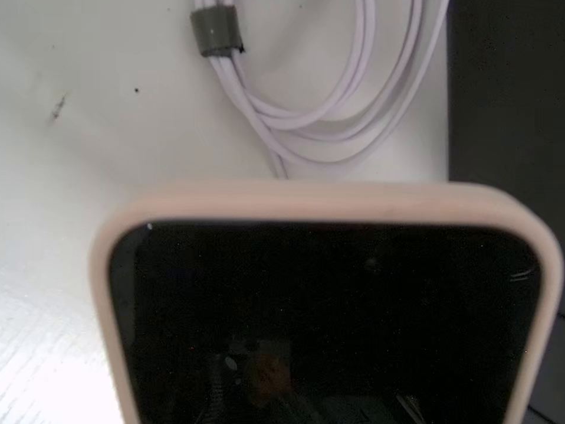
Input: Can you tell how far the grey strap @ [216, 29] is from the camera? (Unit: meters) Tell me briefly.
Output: The z-distance from the camera to the grey strap @ [216, 29] is 0.139 meters.
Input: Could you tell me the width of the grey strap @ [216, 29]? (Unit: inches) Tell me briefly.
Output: The estimated width of the grey strap @ [216, 29] is 0.6 inches.
